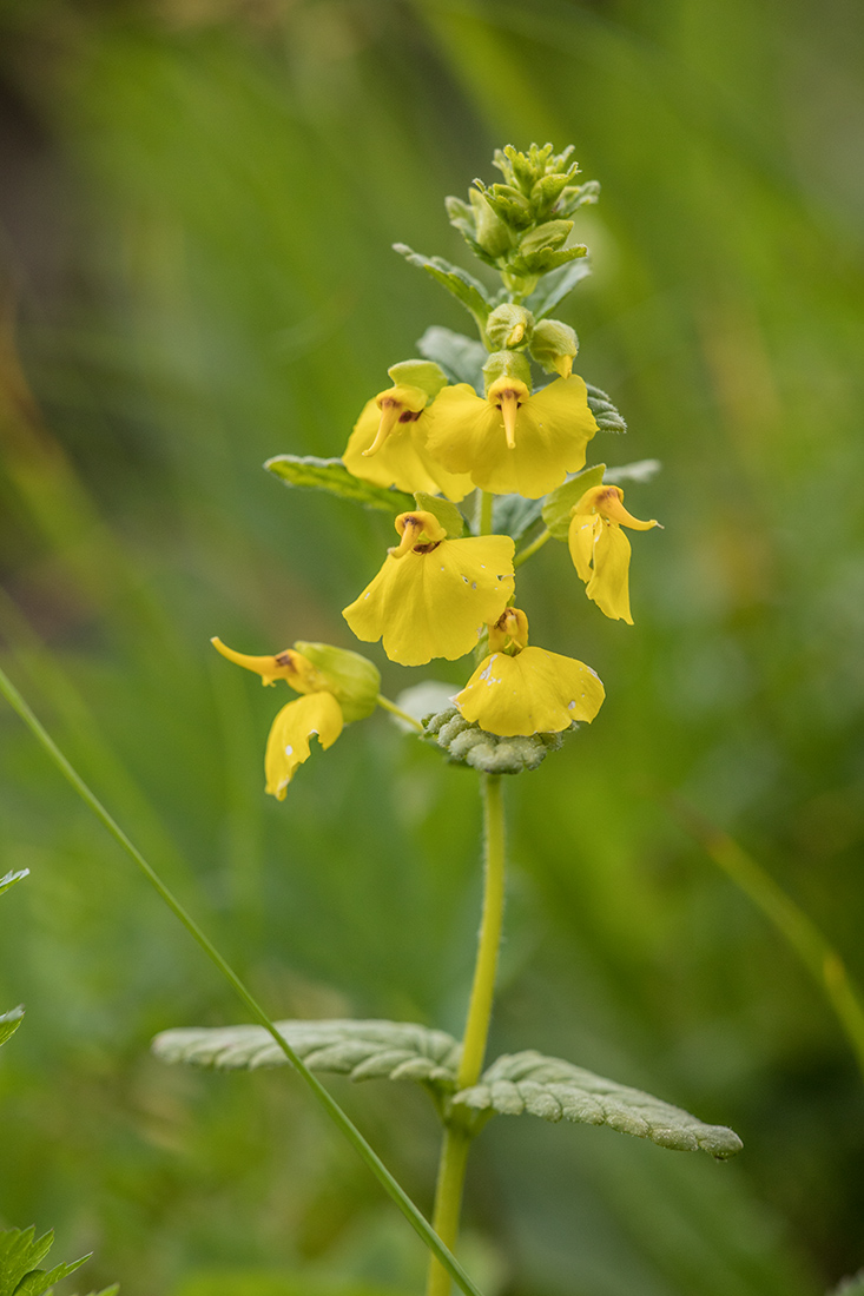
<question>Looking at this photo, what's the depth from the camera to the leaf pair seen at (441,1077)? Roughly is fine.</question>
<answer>21 centimetres.</answer>
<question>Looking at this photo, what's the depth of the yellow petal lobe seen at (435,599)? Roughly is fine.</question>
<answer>20 centimetres.</answer>
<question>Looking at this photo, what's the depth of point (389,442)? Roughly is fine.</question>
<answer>21 centimetres.</answer>
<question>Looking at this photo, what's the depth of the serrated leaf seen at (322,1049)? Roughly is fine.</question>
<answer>21 centimetres.</answer>
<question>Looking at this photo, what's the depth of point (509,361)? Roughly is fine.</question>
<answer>20 centimetres.</answer>
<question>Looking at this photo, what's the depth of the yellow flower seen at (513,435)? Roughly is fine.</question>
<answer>19 centimetres.</answer>
